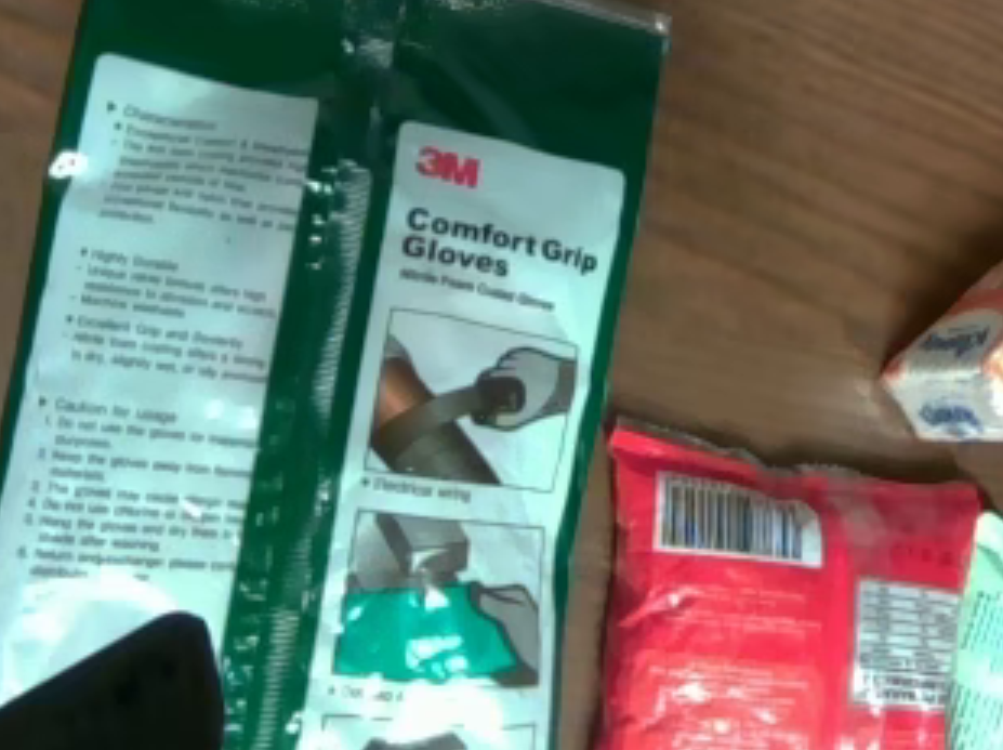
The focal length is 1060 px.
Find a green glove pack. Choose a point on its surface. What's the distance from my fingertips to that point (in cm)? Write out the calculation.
Where the fingertips would meet: pixel (642, 678), depth: about 9.5 cm
Green glove pack: pixel (345, 170), depth: about 25.3 cm
Ahead = object depth - fingertip depth = 25.3 - 9.5 = 15.8 cm
Right of the fingertips: about -7.3 cm
Down from the fingertips: about -6.6 cm
Distance = sqrt(ahead^2 + right^2 + down^2) = sqrt(15.8^2 + (-7.3)^2 + (-6.6)^2) = 18.6 cm
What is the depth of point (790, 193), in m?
0.313
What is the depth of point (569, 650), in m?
0.274
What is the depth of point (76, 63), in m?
0.238
